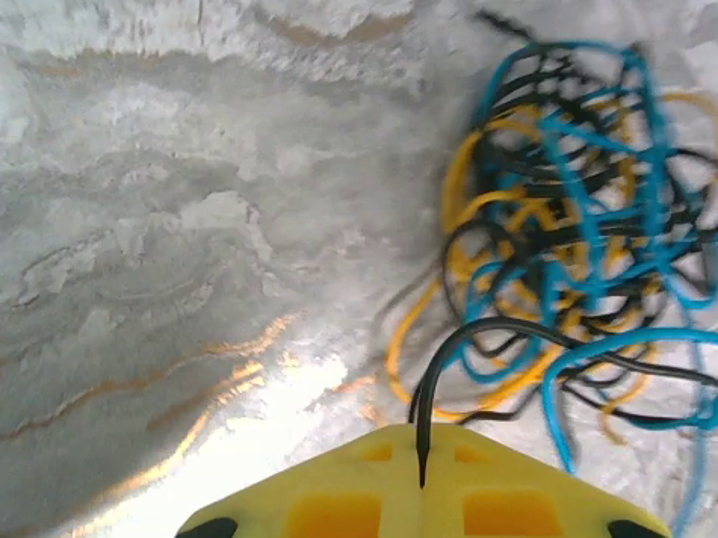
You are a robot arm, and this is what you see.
Question: What depth would a depth sensor at the camera report for the spot at pixel (x=469, y=470)?
Answer: approximately 0.075 m

Question: Camera-to-spot at pixel (x=32, y=234) range?
Answer: approximately 0.098 m

Question: How much extra depth does the spot at pixel (x=691, y=505) have over the spot at pixel (x=535, y=26)?
Answer: approximately 0.062 m

Question: Quick one: the spot at pixel (x=446, y=510) nearer the lens than the spot at pixel (x=219, y=135)? Answer yes or no.
Answer: yes

Question: Compute the depth of the spot at pixel (x=0, y=129) in camera coordinates.
Answer: approximately 0.094 m

Question: What is the distance between the spot at pixel (x=691, y=505) and the spot at pixel (x=535, y=26), measured point to point?
Answer: approximately 0.186 m

